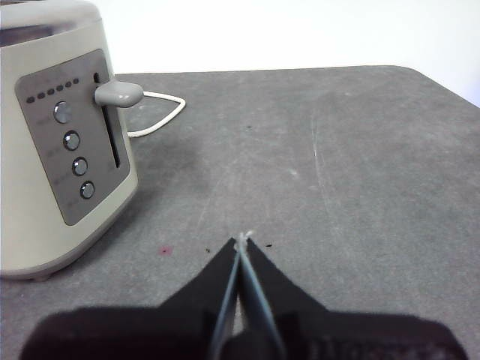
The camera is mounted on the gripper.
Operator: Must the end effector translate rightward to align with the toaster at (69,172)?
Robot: no
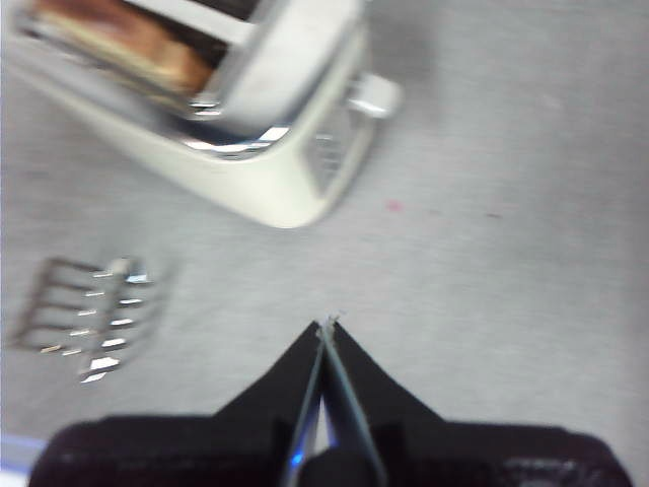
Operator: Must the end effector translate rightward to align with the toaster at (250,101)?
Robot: no
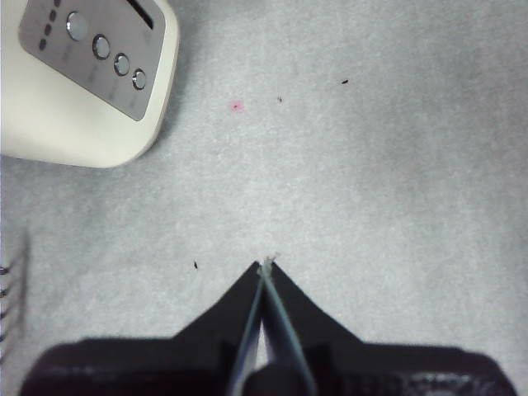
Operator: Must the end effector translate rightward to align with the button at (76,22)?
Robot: no
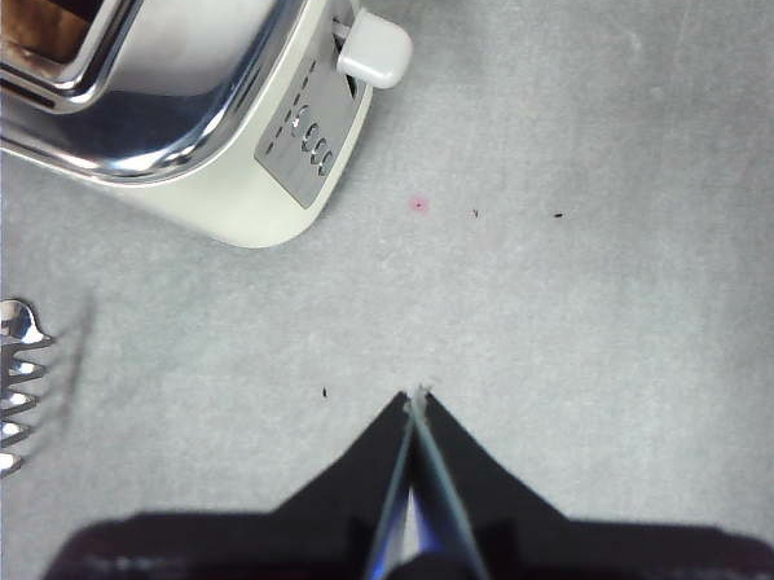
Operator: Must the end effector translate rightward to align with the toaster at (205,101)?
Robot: no
